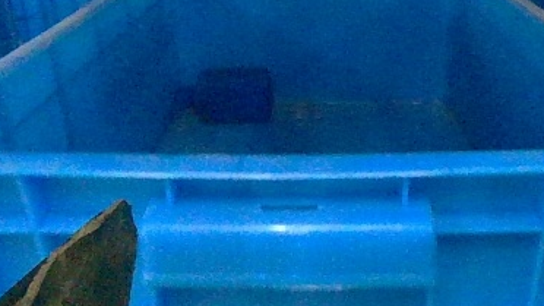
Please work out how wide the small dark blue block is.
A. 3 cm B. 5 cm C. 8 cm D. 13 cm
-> C. 8 cm
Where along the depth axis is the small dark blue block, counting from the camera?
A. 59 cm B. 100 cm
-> A. 59 cm
